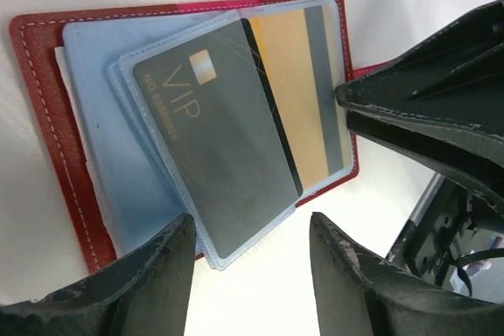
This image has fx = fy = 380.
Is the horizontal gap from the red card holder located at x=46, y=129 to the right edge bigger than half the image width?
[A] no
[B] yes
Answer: [B]
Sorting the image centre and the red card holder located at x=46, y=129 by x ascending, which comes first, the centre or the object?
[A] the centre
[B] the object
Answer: [B]
